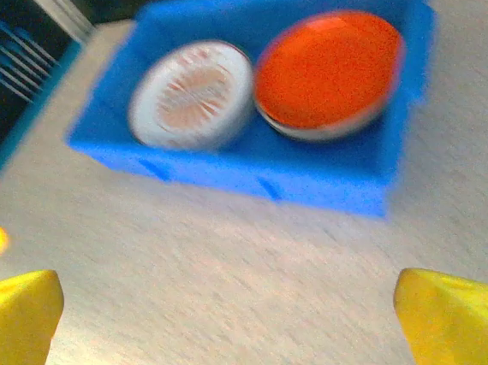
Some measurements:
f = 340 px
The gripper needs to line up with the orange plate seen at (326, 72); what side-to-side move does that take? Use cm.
10.8 right
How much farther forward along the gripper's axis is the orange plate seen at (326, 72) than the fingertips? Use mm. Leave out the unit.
292
